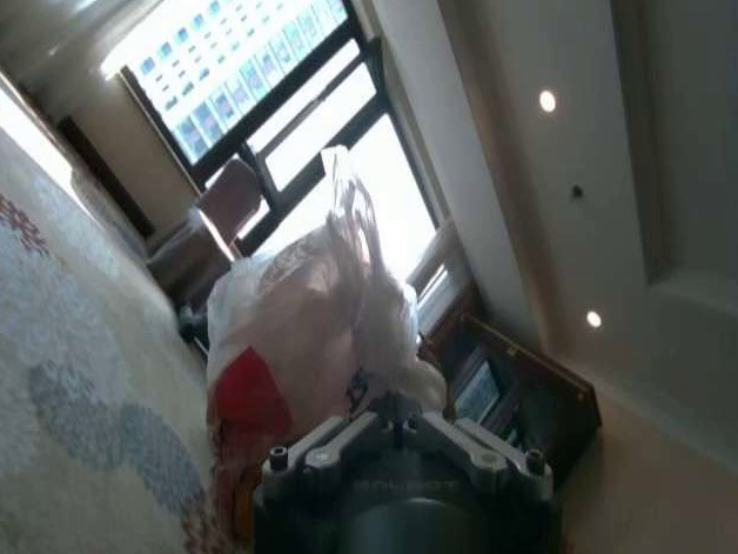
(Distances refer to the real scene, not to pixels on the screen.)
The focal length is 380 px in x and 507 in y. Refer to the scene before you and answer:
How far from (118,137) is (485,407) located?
3857mm

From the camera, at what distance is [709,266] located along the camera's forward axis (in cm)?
232.3

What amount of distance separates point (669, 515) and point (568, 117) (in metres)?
2.165

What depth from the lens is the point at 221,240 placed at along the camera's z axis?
9.274ft

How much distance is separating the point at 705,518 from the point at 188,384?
10.752 feet

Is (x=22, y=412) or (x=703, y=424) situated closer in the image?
(x=22, y=412)

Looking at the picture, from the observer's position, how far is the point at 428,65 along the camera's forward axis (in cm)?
296.2

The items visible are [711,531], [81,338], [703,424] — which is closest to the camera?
[81,338]

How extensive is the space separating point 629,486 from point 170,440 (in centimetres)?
312.6

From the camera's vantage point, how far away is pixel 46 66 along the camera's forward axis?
2.372 metres

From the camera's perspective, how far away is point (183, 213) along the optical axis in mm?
2985

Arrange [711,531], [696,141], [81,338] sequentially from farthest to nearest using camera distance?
[711,531] > [696,141] > [81,338]

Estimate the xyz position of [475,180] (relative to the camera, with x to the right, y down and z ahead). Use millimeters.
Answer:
(895, -610, 3215)

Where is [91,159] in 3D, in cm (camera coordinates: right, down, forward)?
(-191.3, -60.6, 264.1)

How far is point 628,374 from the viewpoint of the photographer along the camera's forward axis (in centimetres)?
320.0

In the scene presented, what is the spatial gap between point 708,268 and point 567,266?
3.045ft

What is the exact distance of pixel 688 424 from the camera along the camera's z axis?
2831mm

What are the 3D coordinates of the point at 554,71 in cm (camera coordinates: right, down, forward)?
(114.2, -95.2, 234.2)

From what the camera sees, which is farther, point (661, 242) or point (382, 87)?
point (382, 87)

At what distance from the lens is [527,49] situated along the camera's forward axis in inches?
94.95

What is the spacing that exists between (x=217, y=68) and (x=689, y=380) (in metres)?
3.956

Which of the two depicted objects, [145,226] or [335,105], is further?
[335,105]

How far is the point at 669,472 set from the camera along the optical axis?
2.762 metres
